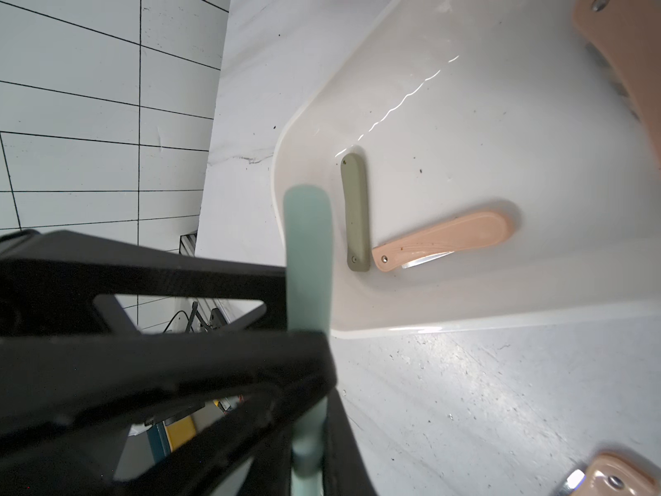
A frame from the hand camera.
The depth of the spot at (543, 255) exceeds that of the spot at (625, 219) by 0.023m.
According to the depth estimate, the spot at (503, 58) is 0.178m from the camera.
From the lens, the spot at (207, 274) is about 0.077m away.
